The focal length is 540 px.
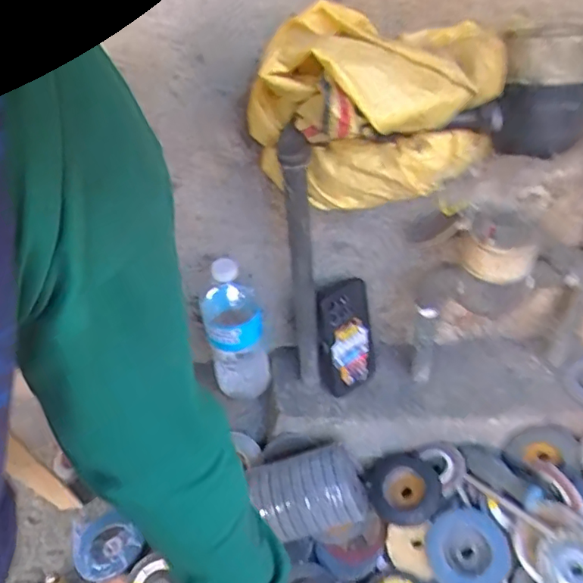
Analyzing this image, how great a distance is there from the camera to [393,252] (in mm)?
758

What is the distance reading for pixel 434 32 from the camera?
1.754 feet

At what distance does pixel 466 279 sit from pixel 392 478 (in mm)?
302

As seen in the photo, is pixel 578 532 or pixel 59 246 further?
pixel 578 532

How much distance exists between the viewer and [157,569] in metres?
0.73

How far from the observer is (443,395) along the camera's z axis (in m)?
0.79

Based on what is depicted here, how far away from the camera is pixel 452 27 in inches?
21.51

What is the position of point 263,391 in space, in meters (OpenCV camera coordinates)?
(-0.043, 0.151, 0.823)

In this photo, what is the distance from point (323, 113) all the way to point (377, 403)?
0.45 meters

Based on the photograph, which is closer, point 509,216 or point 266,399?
point 509,216

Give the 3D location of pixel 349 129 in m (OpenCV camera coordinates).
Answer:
(0.051, -0.143, 0.475)

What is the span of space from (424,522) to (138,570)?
389 mm

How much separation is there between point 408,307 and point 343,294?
6.55 inches

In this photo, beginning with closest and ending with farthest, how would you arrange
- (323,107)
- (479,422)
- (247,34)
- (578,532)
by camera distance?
(323,107), (247,34), (578,532), (479,422)

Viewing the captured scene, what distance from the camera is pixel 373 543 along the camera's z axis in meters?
0.72

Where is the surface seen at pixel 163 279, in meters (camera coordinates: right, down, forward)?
(-0.068, -0.007, 0.285)

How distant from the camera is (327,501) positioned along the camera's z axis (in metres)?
0.68

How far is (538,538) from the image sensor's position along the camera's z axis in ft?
2.22

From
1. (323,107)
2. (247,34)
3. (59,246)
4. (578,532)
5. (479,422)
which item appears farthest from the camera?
(479,422)

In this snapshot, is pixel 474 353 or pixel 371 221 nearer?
pixel 371 221

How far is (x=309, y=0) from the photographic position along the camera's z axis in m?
0.53

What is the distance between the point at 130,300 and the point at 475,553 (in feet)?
2.02

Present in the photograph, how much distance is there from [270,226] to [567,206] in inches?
15.78
